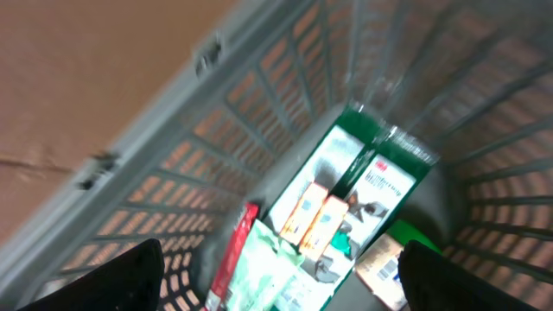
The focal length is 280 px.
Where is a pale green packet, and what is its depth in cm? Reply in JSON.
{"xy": [270, 260], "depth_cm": 35.4}
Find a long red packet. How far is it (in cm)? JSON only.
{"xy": [218, 292], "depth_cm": 36.0}
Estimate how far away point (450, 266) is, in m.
0.072
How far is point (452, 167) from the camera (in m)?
0.355
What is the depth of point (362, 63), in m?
0.308
